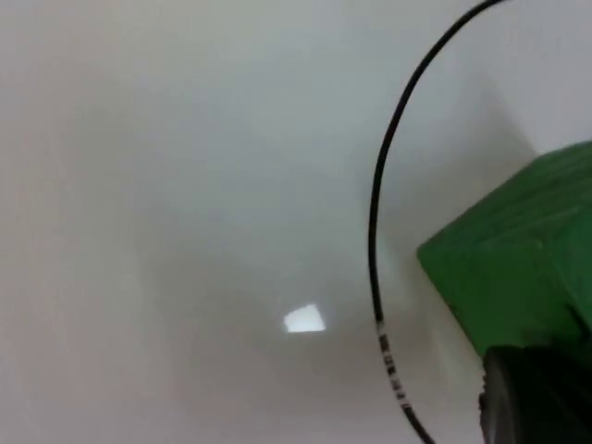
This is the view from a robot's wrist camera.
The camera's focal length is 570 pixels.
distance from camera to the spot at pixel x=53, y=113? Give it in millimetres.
133 mm.

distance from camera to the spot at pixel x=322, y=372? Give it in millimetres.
144 mm.

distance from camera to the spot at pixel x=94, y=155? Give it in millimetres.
135 mm.

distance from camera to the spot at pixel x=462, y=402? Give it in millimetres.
152 mm.

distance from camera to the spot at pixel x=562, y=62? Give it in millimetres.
168 mm.

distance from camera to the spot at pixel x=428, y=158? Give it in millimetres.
155 mm.

